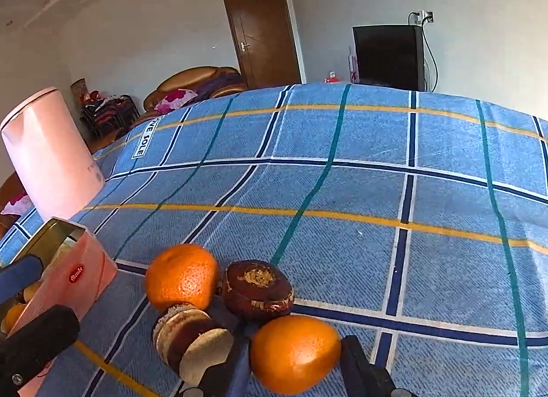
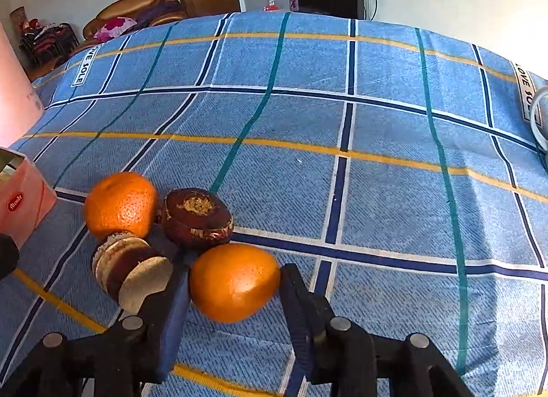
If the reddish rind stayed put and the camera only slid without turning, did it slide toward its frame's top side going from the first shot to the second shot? No
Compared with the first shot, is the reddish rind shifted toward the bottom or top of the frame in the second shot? Top
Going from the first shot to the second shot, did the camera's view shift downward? Yes
